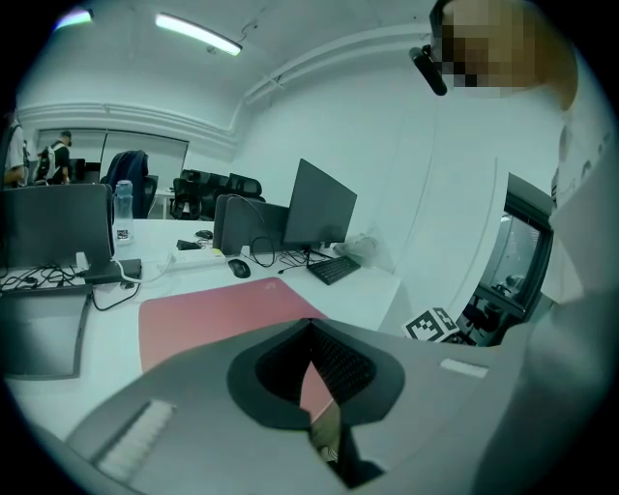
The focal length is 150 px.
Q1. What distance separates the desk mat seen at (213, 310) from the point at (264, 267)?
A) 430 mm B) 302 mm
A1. B)

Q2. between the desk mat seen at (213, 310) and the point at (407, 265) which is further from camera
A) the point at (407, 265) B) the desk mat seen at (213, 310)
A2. A)

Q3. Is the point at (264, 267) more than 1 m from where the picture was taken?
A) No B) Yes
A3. A)

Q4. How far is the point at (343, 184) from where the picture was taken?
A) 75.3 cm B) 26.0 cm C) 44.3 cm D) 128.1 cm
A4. D)

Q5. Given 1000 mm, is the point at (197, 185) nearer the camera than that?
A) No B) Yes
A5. A)

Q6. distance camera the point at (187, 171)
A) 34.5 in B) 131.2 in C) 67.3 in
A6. C)

